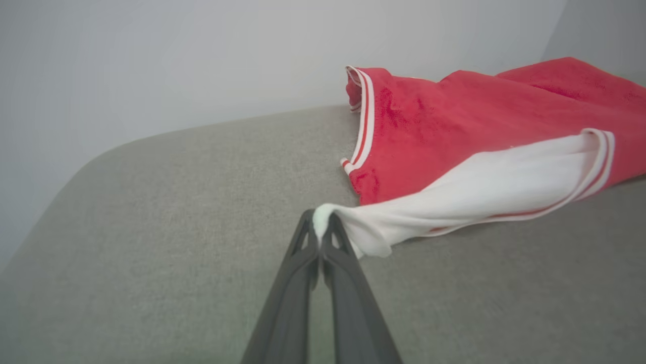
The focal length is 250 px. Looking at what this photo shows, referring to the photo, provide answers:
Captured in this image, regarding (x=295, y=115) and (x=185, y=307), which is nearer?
(x=185, y=307)

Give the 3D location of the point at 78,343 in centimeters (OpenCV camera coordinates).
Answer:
(-17.5, 10.7, 16.2)

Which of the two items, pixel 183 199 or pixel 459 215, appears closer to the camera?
pixel 459 215

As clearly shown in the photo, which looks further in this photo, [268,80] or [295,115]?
[268,80]

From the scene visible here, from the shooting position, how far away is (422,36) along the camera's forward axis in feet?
1.632

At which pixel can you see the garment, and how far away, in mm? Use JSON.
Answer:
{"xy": [454, 132], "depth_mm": 245}

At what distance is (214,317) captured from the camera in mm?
164

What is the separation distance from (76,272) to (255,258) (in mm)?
165

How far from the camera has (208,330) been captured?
15.9 cm

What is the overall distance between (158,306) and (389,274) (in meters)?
0.167

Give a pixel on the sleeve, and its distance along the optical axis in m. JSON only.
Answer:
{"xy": [479, 191], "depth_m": 0.170}

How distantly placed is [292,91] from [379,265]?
474 millimetres

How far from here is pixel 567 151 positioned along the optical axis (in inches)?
7.54

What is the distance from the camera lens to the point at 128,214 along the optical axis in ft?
0.796

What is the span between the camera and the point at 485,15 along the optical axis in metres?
0.483

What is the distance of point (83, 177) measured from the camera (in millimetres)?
316

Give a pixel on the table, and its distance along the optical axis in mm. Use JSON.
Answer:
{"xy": [176, 202], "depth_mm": 243}

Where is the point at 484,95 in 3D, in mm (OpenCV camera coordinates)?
(193, -117, 293)

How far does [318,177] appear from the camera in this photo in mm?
241

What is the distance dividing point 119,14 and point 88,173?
0.974ft
